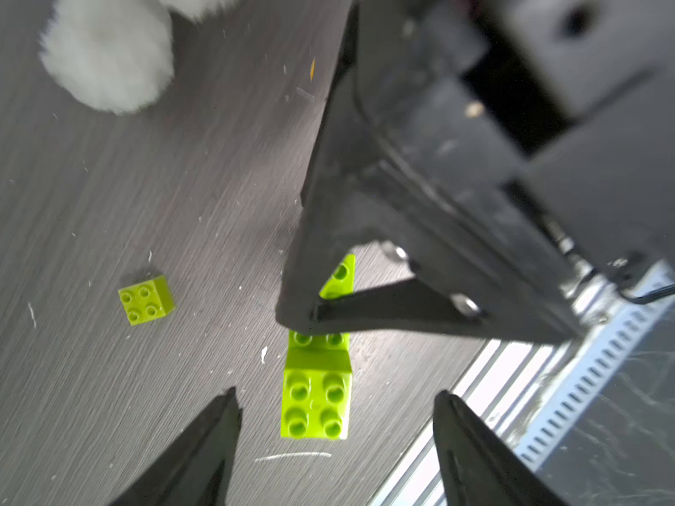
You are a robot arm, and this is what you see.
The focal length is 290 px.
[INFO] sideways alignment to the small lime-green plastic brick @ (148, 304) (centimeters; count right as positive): -15.6
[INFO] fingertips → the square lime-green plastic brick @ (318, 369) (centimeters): 3.2
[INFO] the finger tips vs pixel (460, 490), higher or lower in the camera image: higher
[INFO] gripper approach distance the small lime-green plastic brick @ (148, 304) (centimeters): 14.0
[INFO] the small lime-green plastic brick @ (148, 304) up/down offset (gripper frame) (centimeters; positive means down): 6.4
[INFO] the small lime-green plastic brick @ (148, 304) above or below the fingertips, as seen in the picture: above
